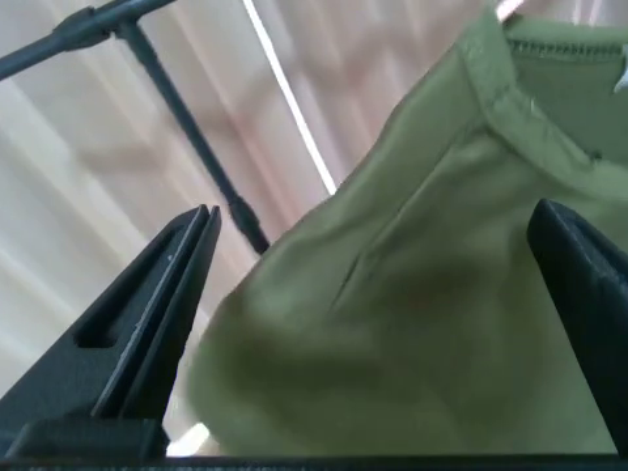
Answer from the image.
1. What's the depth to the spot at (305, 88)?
0.710 meters
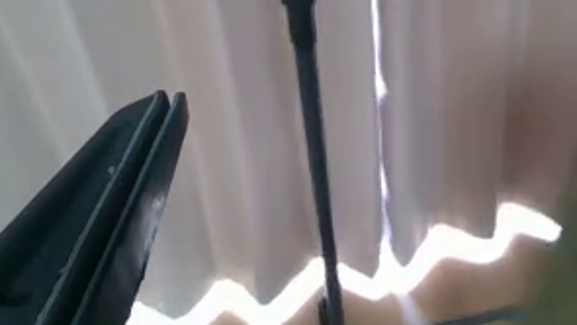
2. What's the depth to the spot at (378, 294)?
1.233 meters
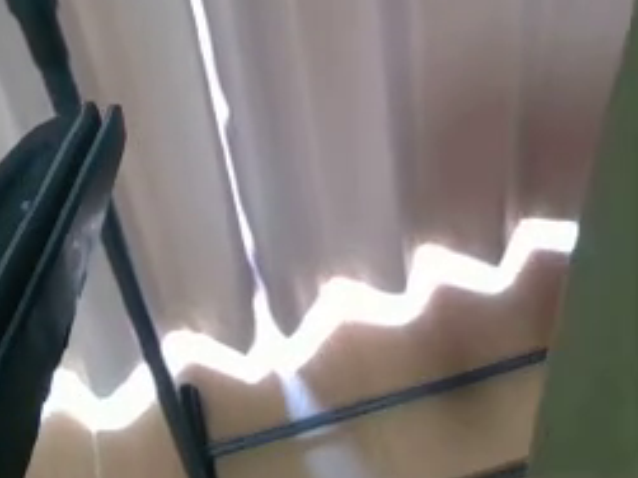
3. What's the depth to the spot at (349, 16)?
0.879 meters
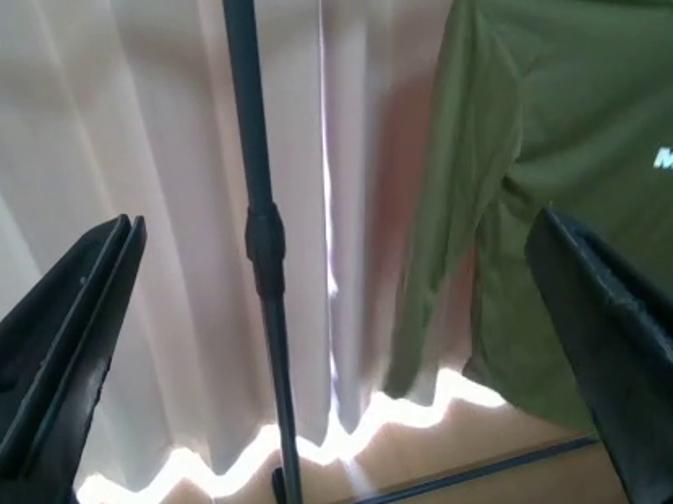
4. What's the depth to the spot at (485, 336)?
0.699 meters
